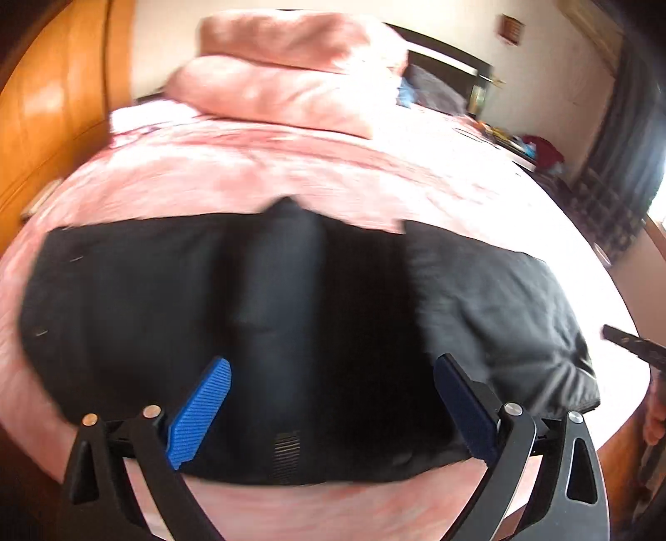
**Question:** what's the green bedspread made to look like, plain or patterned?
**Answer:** the bedspread isn't green, it's pink with a mottled look.

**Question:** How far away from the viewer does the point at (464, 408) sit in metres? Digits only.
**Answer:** 0.078

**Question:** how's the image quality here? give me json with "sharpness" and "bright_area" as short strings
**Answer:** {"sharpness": "somewhat blurry", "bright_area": "right side, near the window"}

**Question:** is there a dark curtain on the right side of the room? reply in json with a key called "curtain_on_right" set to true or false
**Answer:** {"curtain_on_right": true}

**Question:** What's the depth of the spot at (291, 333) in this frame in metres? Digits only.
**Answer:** 0.170

